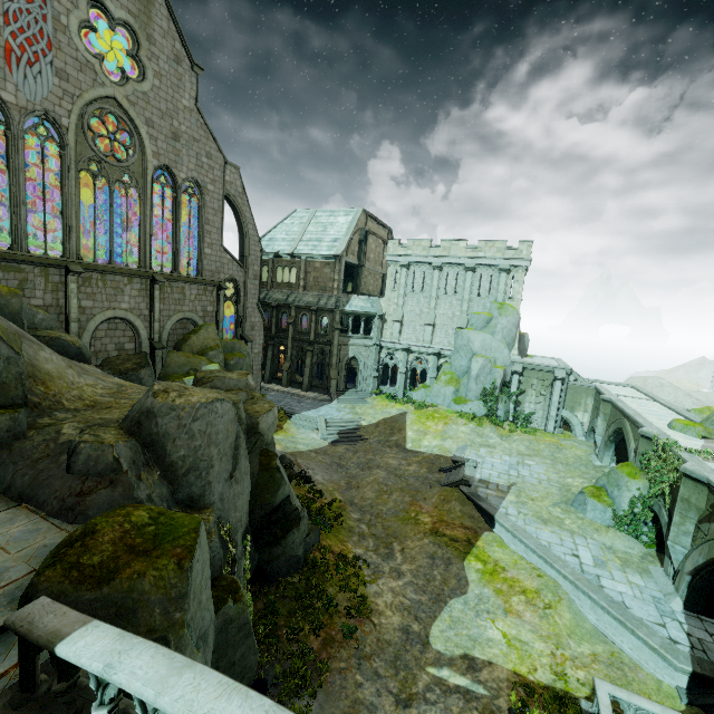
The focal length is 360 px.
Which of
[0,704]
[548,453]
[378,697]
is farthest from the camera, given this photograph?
[548,453]

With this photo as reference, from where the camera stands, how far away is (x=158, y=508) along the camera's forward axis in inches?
277

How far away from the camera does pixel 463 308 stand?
115 feet

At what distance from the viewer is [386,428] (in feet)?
99.6

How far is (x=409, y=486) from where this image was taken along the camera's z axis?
2216 cm

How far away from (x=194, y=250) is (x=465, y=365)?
2573 cm

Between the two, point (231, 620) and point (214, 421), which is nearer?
point (231, 620)

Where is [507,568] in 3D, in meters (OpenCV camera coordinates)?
(6.56, 9.25, 15.62)

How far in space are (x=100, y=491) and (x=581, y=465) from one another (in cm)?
2873

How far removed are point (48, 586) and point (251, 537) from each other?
8.20 meters

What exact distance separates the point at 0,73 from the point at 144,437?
19.3 m

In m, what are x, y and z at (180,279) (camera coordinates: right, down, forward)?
(-12.40, -5.44, 25.03)

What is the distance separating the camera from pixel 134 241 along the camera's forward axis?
3134 cm

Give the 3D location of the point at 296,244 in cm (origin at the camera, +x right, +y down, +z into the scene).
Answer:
(-677, -1248, 3975)

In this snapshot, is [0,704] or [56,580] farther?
[56,580]

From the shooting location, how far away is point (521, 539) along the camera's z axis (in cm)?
1642

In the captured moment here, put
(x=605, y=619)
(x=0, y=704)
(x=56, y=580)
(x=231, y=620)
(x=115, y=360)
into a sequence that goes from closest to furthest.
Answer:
1. (x=0, y=704)
2. (x=56, y=580)
3. (x=231, y=620)
4. (x=605, y=619)
5. (x=115, y=360)

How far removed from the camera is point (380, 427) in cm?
3048

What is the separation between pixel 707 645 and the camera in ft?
38.2

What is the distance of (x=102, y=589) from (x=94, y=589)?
0.10m

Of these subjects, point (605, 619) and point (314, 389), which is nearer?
point (605, 619)

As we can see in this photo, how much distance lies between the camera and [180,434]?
9078 mm

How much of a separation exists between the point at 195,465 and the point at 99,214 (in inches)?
1391
